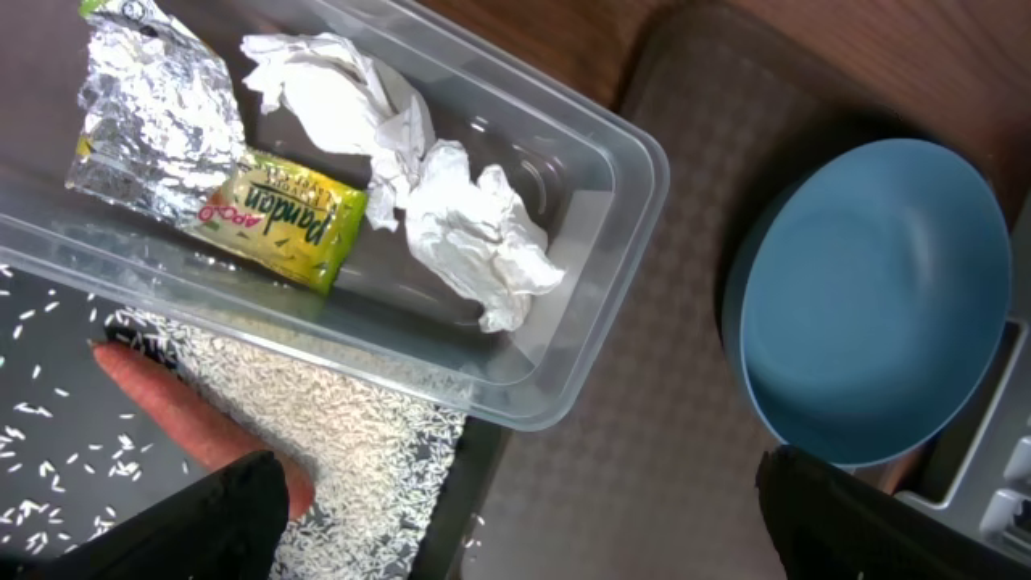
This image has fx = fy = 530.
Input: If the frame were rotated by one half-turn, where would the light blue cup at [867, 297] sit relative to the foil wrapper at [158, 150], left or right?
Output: left
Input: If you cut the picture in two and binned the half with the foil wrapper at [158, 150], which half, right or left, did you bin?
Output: left
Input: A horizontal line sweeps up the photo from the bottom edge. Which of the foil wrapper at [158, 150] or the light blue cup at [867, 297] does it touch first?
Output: the light blue cup
